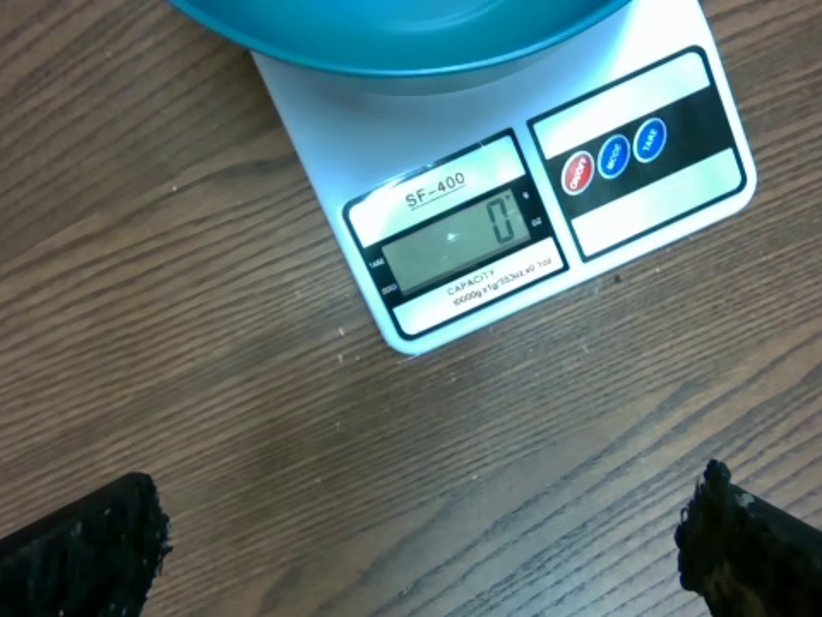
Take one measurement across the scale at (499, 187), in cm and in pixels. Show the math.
Physical size: about 15.2 cm
Edges: (324, 210), (713, 40)
Apparent size = sqrt((713 - 324)^2 + (210 - 40)^2) = 425 px
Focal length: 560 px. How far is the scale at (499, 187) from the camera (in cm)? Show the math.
Depth = focal length * physical size / apparent size = 560 * 15.2 / 425 = 20.0 cm
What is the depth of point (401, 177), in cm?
20.0
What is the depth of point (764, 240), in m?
0.222
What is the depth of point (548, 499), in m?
0.228
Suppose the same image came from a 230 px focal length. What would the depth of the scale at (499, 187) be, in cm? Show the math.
Depth = focal length * physical size / apparent size = 230 * 15.2 / 425 = 8.2 cm
